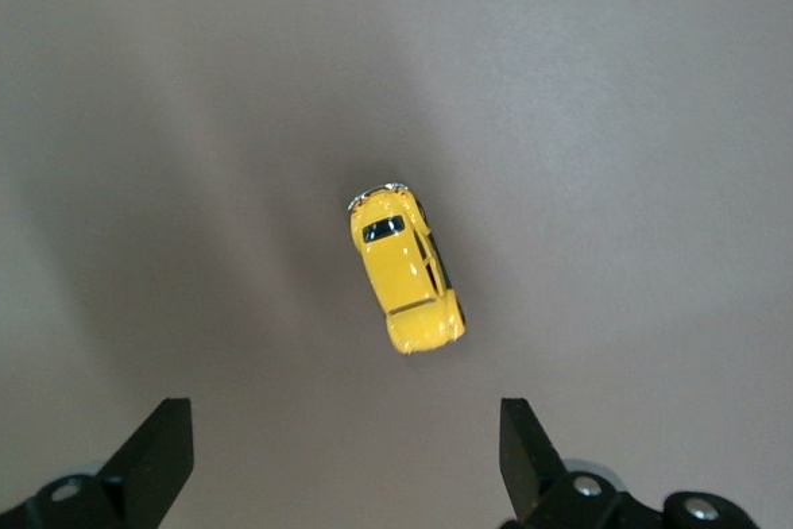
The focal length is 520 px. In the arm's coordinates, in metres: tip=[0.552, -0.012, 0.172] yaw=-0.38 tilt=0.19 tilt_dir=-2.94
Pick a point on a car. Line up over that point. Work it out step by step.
Car: pixel (393, 238)
Where the gripper would land: (403, 269)
Offset right in the picture ≈ -0.006 m
Offset up in the picture ≈ 0.018 m
Picture right, in the arm's axes = (cos(yaw), sin(yaw)) = (cos(-0.38), sin(-0.38)) = (0.929, -0.371)
Picture up, in the arm's axes = (-sin(yaw), cos(yaw)) = (0.371, 0.929)
Move = offset right * picture right + offset up * picture up = -0.006 * (0.929, -0.371) + 0.018 * (0.371, 0.929) = (0.001, 0.019) m
Target = tip + move = (0.552, -0.012) + (0.001, 0.019) = (0.553, 0.007) m
Distance to move = sqrt(0.001^2 + 0.019^2) = 0.019 m
Lined up to begin with (within 0.02 m)? 0.019 < 0.02, so yes
